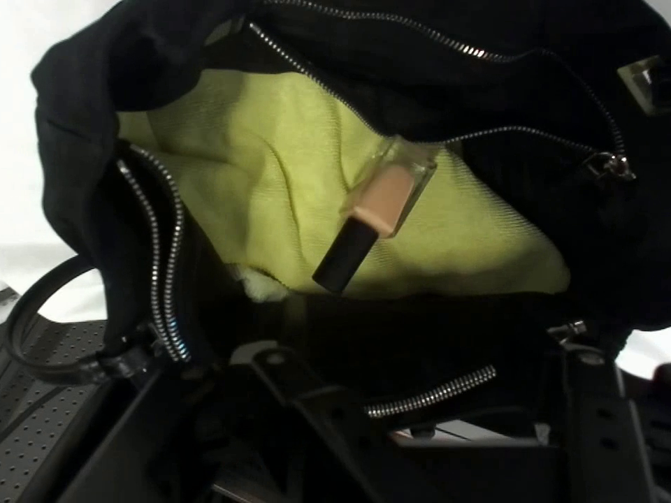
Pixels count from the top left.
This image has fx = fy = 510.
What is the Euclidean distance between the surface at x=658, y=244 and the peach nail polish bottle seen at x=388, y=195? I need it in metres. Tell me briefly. Straight line: 0.121 m.
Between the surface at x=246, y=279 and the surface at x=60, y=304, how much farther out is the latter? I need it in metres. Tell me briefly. 0.097 m, approximately.
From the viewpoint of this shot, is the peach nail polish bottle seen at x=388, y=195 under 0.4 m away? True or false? True.
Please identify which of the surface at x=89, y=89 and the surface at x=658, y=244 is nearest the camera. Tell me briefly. That's the surface at x=89, y=89.
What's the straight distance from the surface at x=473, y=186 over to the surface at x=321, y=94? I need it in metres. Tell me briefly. Roughly 0.094 m in a straight line.
